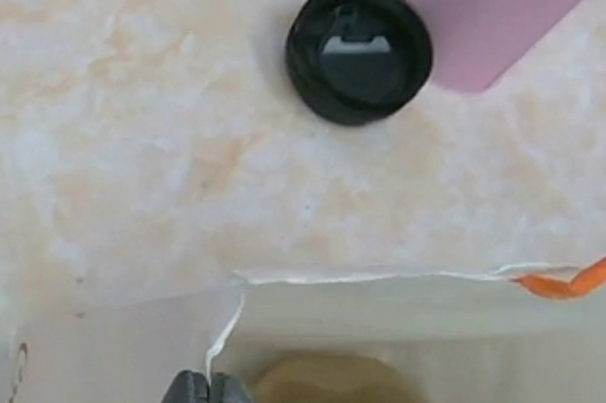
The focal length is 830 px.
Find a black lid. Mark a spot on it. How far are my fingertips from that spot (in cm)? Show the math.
Where the fingertips would meet: pixel (209, 400), depth: about 14.9 cm
Black lid: pixel (355, 41), depth: about 54.4 cm
Forward = object depth - fingertip depth = 54.4 - 14.9 = 39.5 cm
Right of the fingertips: about 9.6 cm
Down from the fingertips: about -18.4 cm
Total distance = sqrt(forward^2 + right^2 + down^2) = sqrt(39.5^2 + 9.6^2 + (-18.4)^2) = 44.6 cm
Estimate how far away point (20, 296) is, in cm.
43.7
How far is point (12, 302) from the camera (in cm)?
43.5
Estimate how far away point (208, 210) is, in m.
0.493
